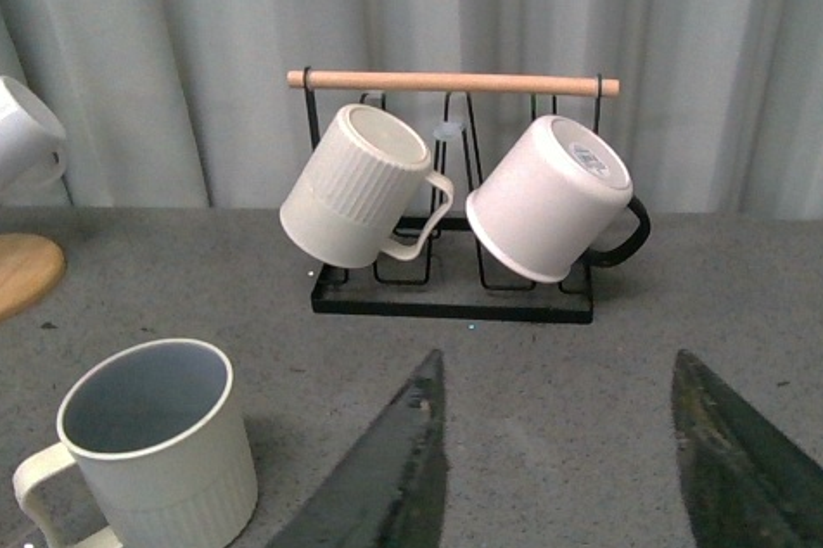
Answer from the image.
is the cup at pixel 151,429 left of the jaws
(Y/N) Y
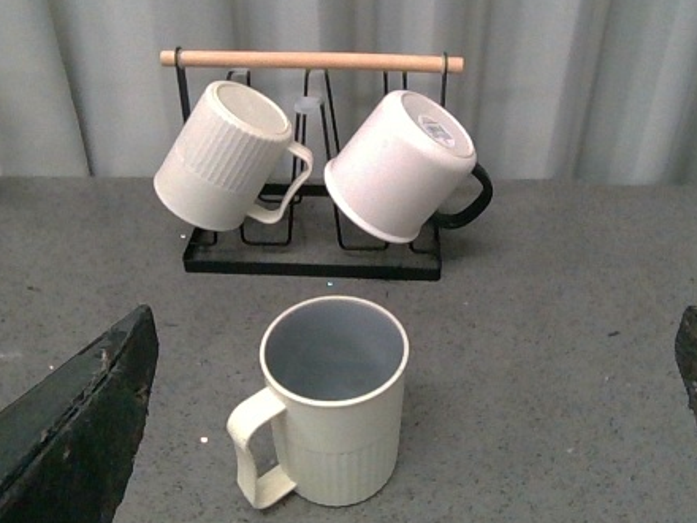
is the cup at pixel 331,351 left of the jaws
(Y/N) Y
